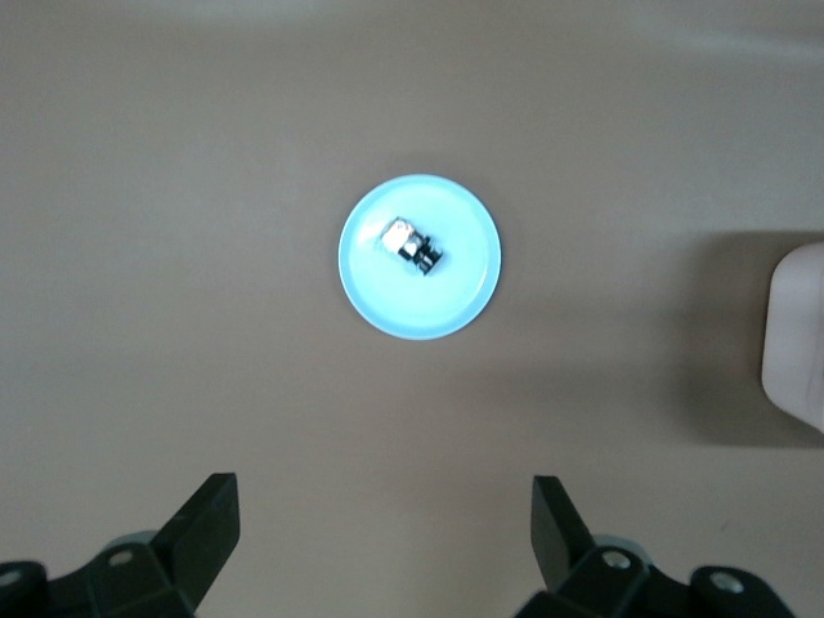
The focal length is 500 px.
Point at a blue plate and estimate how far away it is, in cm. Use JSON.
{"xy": [457, 290], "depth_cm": 58.5}
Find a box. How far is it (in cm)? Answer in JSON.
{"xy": [798, 340], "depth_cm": 50.6}
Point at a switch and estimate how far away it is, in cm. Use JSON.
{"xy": [412, 246], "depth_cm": 56.8}
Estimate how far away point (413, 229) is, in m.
0.574
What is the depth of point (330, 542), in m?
0.634
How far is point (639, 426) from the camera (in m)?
0.604
